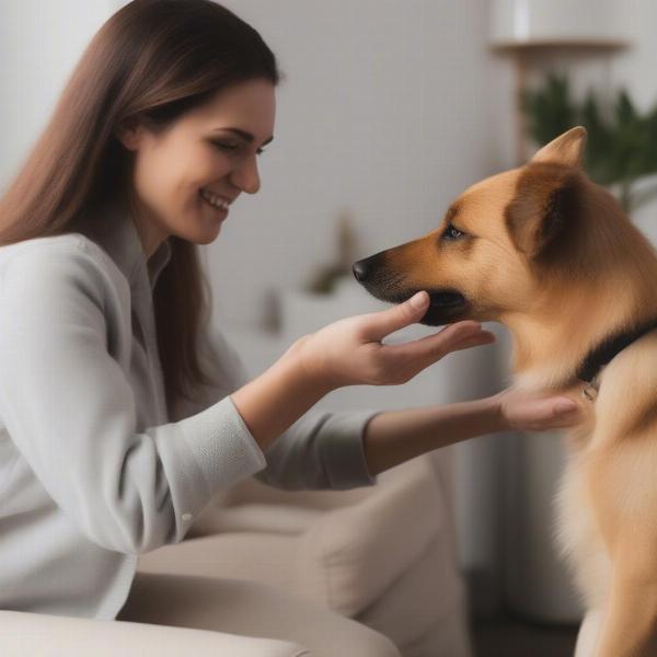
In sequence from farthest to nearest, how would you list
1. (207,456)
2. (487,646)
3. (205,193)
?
(487,646), (205,193), (207,456)

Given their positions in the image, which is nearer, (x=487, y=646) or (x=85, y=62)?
(x=85, y=62)

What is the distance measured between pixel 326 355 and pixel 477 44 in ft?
7.71

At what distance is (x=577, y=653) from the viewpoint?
106 cm

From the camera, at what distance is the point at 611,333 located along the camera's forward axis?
1.02 metres

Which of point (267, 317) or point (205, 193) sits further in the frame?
point (267, 317)

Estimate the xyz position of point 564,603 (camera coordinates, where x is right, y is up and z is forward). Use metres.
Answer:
(0.65, -0.75, 2.79)

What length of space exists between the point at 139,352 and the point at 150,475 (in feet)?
0.95

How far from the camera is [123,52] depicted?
1.14 metres

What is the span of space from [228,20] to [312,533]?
3.54 feet

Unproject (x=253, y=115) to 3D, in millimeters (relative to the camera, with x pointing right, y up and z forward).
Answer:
(-85, 242, 1156)

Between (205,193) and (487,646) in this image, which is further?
(487,646)

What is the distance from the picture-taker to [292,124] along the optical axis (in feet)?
9.06

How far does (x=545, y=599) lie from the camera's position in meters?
2.82

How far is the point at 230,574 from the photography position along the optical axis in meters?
1.90

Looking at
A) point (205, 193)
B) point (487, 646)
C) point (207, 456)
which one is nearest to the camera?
point (207, 456)

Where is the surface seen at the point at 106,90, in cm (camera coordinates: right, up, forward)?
(-25, 27, 114)

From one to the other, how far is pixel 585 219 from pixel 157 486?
1.68 ft

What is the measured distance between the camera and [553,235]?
1.06 m

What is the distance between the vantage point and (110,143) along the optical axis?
118 centimetres

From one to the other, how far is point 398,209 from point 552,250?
1975mm

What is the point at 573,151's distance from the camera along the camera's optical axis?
118cm

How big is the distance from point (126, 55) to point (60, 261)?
253mm
